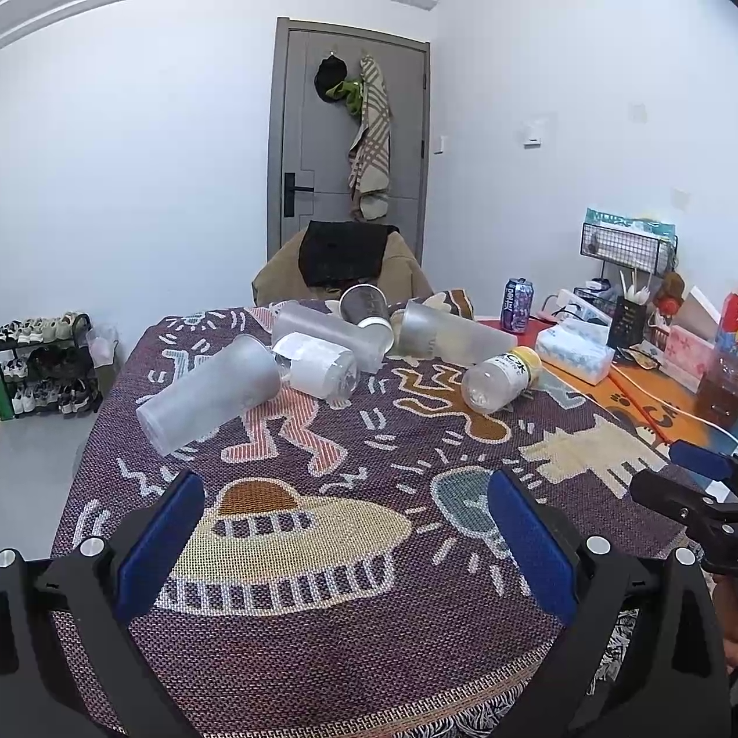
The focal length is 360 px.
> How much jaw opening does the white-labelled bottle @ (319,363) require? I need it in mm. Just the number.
69
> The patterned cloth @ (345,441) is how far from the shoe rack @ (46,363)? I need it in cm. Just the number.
195.2
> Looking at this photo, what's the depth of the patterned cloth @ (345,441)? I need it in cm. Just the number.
37.2
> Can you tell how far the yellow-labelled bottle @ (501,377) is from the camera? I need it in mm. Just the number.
406
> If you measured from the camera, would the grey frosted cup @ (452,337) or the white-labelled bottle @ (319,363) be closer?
white-labelled bottle
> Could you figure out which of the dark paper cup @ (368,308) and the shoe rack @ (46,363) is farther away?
shoe rack
